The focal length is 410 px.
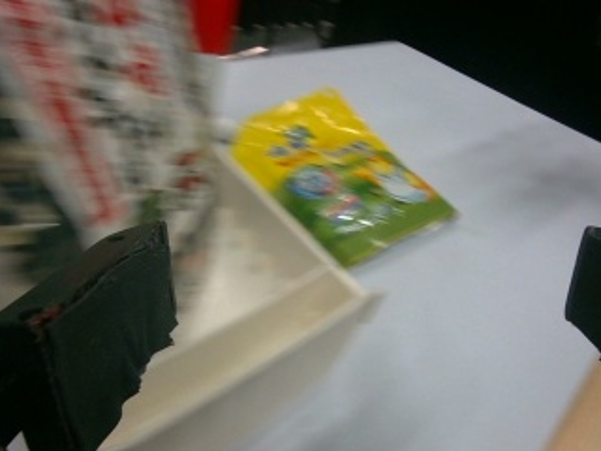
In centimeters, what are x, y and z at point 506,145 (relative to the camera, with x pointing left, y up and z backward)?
(-25.0, 9.7, -47.7)

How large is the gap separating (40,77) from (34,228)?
0.04 metres

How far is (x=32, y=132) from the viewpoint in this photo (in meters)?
0.13

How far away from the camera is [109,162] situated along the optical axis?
15.5 cm

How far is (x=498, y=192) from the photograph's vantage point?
0.40m

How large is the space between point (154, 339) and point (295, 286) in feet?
0.47

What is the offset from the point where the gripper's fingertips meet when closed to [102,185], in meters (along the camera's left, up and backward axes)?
(0.089, 0.022, -0.039)

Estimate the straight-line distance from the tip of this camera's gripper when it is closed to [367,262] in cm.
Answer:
18.9

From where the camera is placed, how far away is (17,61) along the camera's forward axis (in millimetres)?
121

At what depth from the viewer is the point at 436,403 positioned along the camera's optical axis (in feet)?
0.74

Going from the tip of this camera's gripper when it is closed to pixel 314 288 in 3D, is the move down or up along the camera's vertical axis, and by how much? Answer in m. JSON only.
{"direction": "down", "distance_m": 0.027}

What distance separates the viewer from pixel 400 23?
1.29 metres

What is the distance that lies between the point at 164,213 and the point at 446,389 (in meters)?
0.18

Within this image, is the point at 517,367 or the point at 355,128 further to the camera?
the point at 355,128

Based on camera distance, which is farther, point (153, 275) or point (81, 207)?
point (81, 207)

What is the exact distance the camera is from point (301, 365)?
194 mm

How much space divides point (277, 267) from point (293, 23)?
2586 millimetres

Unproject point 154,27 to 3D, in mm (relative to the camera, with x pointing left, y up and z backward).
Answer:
(63, 87, -183)

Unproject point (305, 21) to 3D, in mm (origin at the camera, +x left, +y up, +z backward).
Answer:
(-32, 1257, -2514)

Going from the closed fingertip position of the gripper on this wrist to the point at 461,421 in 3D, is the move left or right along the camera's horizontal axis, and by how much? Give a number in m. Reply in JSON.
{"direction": "right", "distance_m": 0.070}

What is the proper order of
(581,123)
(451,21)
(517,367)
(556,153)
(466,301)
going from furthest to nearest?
(451,21), (581,123), (556,153), (466,301), (517,367)

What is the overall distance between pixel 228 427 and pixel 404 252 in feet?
0.61

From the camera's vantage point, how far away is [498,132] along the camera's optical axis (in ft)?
1.64

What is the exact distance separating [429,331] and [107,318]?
0.759 feet

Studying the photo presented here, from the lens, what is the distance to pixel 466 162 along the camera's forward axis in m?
0.43

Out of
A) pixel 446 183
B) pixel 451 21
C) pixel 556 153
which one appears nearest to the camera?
pixel 446 183

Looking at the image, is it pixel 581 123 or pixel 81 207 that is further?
pixel 581 123
